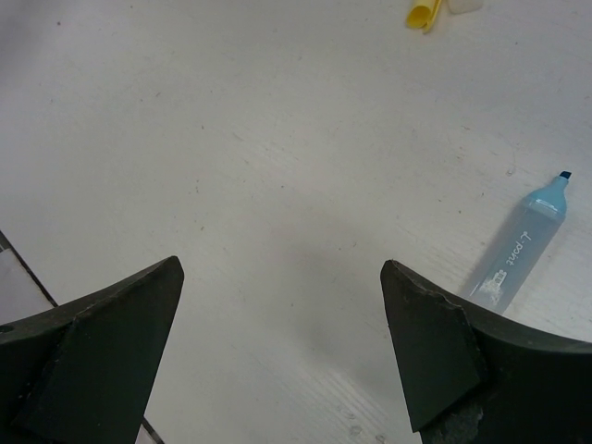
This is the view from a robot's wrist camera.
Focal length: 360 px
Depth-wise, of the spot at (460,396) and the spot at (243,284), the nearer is the spot at (460,396).
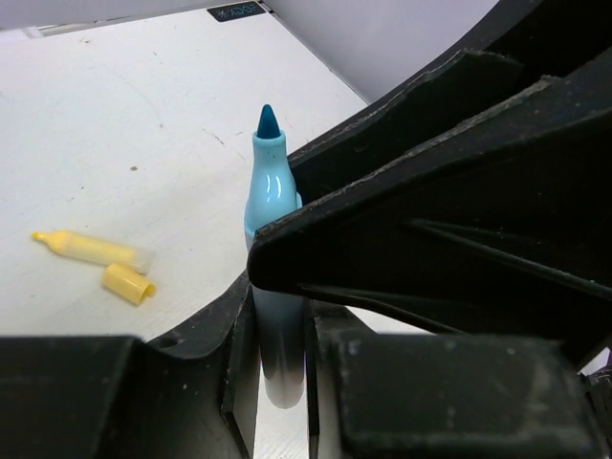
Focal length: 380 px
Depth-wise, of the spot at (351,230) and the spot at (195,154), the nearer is the spot at (351,230).
